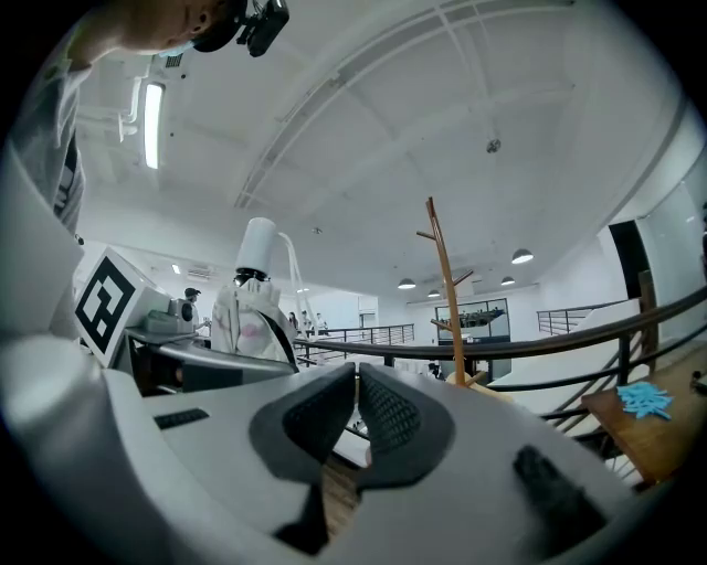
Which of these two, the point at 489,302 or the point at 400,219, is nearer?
the point at 400,219

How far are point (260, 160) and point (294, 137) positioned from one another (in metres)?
0.670

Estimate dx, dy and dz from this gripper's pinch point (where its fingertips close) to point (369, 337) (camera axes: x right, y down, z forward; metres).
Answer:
(0.509, 2.040, 5.911)

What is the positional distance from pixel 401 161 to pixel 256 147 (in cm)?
228.2

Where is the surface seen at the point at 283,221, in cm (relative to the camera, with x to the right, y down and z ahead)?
(-171.0, -141.0, 362.8)

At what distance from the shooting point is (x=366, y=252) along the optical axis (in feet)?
17.207

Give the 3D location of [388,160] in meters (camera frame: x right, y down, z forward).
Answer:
(0.535, -2.002, 2.393)

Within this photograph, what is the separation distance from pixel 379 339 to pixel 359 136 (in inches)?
240.87

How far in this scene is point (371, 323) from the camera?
616.8 cm

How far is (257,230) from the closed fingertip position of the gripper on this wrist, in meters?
0.147

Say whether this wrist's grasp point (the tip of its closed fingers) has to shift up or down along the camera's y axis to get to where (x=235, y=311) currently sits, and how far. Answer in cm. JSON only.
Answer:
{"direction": "up", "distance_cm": 2.9}

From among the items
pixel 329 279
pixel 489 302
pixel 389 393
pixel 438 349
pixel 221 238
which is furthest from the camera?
pixel 489 302

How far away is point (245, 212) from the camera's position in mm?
3170

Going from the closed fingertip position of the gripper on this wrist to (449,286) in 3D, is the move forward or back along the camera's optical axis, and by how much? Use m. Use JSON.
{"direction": "forward", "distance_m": 0.503}

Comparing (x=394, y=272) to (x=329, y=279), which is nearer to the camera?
(x=329, y=279)

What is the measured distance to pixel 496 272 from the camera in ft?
17.581

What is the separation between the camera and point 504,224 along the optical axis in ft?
11.374

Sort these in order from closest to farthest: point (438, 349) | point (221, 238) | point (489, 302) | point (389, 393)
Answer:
1. point (389, 393)
2. point (438, 349)
3. point (221, 238)
4. point (489, 302)

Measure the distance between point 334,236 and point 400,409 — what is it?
4.674 m

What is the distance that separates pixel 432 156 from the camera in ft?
7.357

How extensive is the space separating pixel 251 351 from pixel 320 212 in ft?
12.670

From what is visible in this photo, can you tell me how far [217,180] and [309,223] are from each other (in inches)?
86.75

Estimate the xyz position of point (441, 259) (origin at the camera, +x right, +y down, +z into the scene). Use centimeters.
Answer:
(35.5, -8.8, 64.9)

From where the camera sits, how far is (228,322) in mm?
110

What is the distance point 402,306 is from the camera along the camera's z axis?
6.906 m

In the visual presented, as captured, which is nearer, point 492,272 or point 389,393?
point 389,393

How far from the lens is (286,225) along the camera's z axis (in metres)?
3.726
